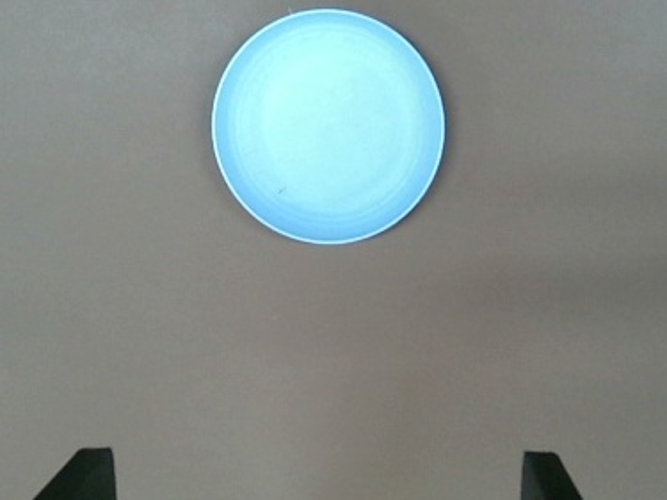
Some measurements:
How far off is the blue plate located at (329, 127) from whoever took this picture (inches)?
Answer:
23.7 inches
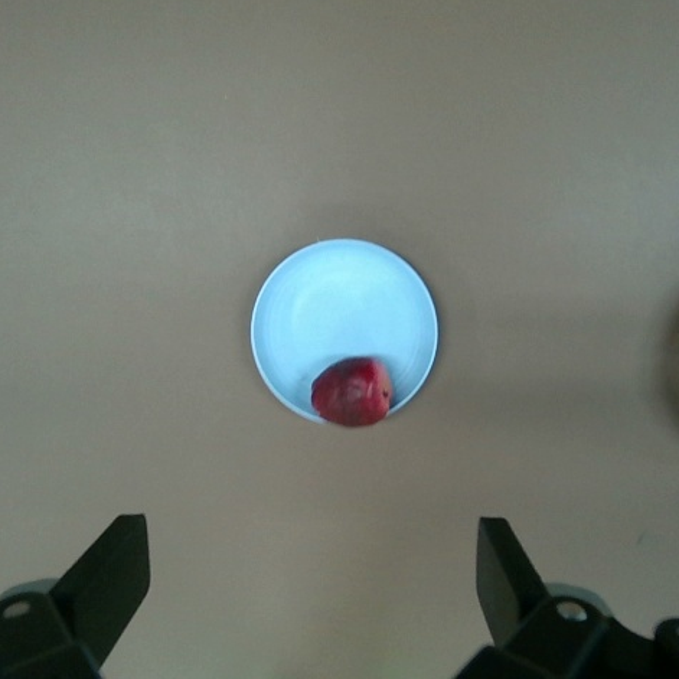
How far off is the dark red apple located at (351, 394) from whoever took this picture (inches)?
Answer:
22.3 inches
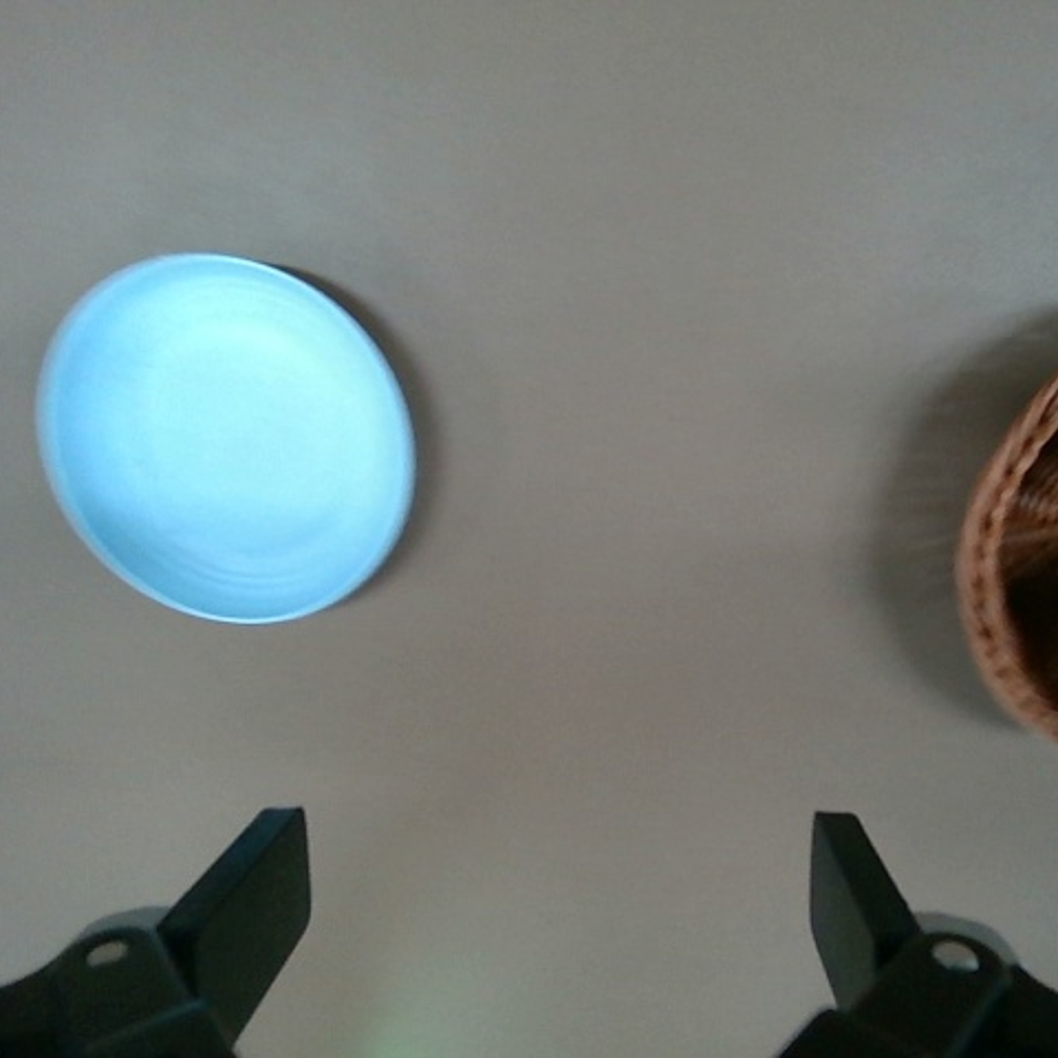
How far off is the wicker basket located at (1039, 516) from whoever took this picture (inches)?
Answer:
17.9 inches
